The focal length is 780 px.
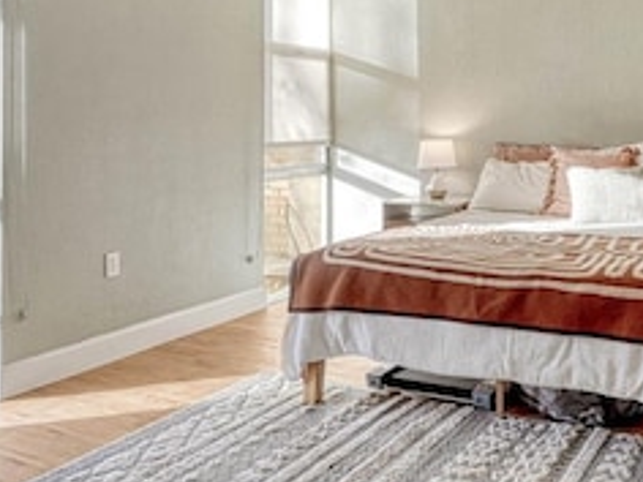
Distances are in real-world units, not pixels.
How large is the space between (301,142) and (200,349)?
1.78 metres

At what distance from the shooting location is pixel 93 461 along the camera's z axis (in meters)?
2.81

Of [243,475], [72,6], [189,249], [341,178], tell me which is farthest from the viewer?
[341,178]

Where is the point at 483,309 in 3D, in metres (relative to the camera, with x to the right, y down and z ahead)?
(0.57, 0.22, 2.72)

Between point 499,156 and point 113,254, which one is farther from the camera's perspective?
point 499,156

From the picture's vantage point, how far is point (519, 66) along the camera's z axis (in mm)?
4825

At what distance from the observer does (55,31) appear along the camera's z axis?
11.5ft

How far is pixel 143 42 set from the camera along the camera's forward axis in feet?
13.0

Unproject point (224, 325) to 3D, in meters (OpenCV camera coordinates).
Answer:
(-0.53, 0.45, 4.58)

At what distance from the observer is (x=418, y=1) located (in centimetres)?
514

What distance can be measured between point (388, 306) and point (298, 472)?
654 mm

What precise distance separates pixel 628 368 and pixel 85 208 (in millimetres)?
2509

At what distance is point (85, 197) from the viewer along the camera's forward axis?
3777mm

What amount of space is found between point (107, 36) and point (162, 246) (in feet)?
3.67

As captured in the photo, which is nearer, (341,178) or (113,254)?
(113,254)

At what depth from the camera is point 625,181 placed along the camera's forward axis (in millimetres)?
3875

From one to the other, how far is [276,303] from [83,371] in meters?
1.49

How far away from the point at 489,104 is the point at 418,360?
257cm

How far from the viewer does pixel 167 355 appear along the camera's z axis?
404 centimetres

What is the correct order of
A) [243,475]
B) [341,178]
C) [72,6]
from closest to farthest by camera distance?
[243,475], [72,6], [341,178]

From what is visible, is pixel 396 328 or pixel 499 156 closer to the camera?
pixel 396 328

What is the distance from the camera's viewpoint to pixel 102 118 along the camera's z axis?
380cm

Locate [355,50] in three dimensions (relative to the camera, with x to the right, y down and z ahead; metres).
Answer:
(0.25, -1.37, 5.43)
